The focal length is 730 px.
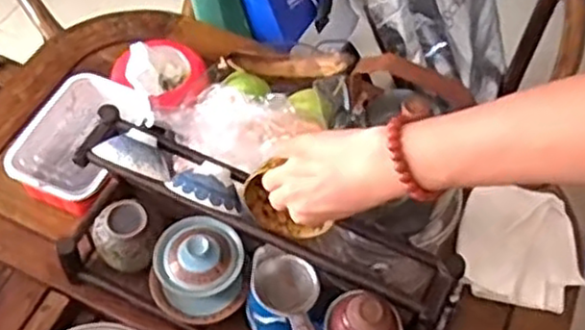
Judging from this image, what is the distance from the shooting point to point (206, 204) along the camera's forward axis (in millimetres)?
686

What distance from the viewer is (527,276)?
0.894 metres

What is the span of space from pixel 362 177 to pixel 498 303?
0.406 metres

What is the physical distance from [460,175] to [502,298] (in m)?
0.412

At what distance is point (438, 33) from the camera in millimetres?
1172

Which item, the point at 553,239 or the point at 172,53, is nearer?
the point at 553,239

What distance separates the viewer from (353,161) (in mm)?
548

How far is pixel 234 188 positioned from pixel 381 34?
0.537 metres

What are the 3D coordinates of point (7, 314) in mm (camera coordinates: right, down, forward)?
(-330, 172, 829)

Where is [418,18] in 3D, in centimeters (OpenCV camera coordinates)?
(19.9, -23.2, 115.8)

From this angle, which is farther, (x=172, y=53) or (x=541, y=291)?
(x=172, y=53)

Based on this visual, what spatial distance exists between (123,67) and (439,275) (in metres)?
0.519

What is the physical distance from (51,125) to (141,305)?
26.4cm

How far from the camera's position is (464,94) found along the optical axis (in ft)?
2.164

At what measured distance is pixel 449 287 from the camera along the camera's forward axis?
68.9 centimetres

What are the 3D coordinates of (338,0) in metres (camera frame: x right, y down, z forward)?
(0.079, -0.282, 1.248)

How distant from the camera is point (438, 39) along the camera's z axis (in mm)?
1177

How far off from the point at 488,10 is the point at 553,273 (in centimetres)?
69.6

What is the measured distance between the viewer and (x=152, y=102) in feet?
3.060

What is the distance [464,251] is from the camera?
89.3 cm
